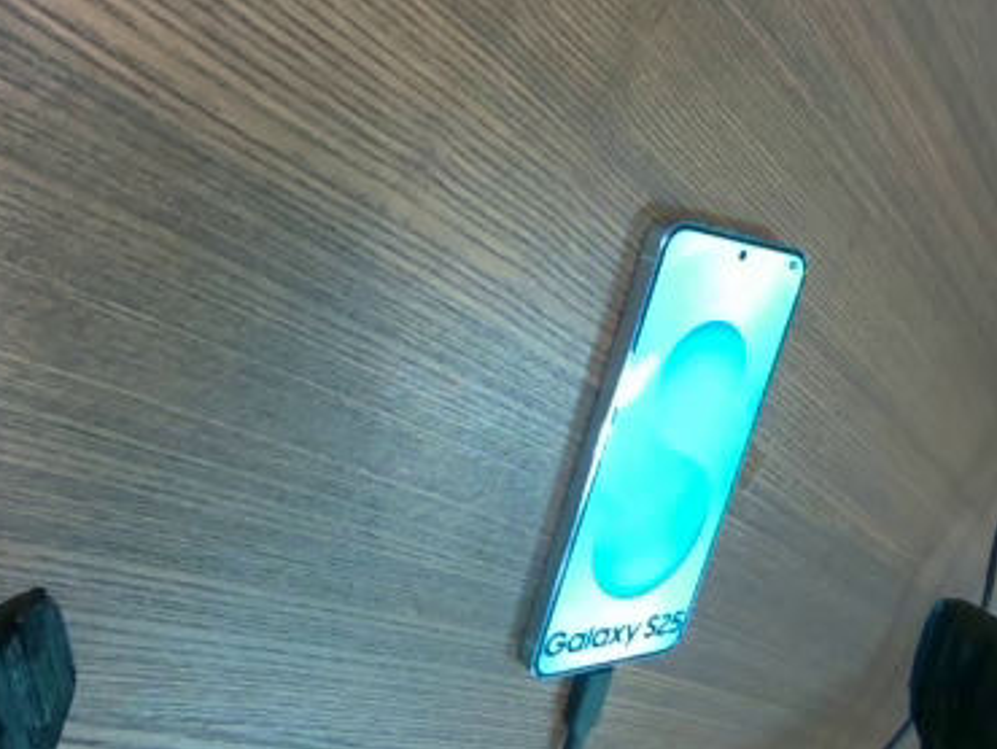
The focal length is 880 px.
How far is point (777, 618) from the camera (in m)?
0.366
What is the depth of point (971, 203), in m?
0.353
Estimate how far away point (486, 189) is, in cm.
20.6
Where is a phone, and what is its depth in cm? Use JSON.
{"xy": [715, 289], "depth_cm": 25.7}
